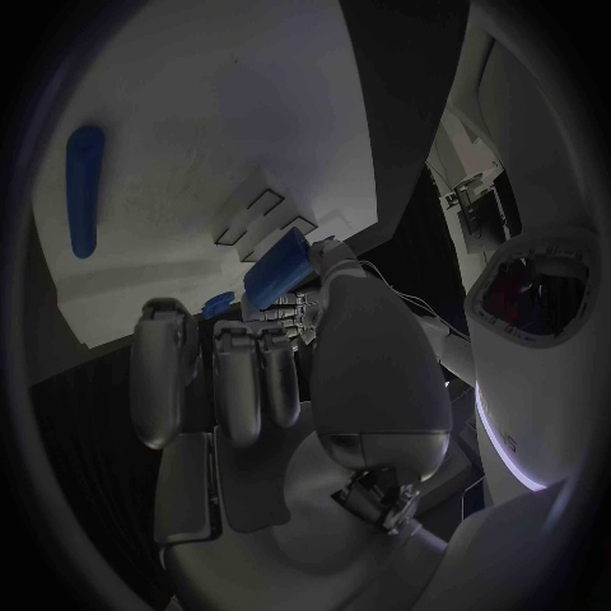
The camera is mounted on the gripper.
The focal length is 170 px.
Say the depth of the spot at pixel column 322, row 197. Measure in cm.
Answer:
15
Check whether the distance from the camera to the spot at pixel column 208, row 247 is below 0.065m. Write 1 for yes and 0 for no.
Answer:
0
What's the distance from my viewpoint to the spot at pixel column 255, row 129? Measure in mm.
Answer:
62
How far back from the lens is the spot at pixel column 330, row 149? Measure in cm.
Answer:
9
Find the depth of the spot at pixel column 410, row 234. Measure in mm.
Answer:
1025
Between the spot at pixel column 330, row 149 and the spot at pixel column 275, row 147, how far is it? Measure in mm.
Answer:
39
